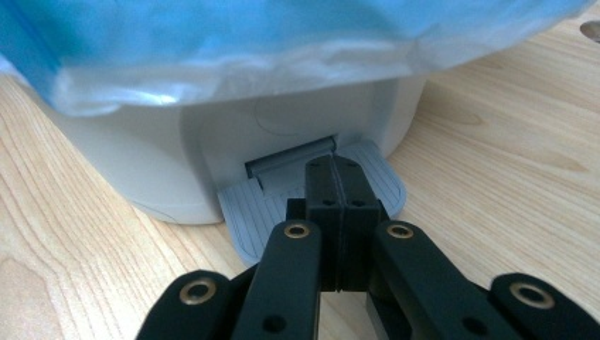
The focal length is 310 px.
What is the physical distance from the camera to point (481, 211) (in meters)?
0.135

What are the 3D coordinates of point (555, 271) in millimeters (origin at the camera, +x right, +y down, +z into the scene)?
(98, 39, 116)

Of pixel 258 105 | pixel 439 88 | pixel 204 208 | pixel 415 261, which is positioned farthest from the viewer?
pixel 439 88

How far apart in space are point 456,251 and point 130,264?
13.4 cm

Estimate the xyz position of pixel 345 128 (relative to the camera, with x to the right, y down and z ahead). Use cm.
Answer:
(1.9, -1.7, 12.7)

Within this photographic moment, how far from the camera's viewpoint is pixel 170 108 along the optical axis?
82 millimetres

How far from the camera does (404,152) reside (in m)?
0.161

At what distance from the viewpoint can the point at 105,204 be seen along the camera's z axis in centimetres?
14.8

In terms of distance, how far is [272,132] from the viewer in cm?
11.3

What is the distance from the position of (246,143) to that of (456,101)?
14.0 cm

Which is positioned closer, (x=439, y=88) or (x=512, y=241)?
(x=512, y=241)

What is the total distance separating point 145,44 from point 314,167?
59 mm

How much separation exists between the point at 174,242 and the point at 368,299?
0.297 ft

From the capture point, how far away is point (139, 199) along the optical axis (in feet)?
0.388

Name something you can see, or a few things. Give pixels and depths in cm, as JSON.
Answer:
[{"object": "translucent blue-tinted plastic bin liner", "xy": [212, 48], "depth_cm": 4.8}]

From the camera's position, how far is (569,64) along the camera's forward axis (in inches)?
8.16

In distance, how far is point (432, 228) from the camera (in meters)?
0.131
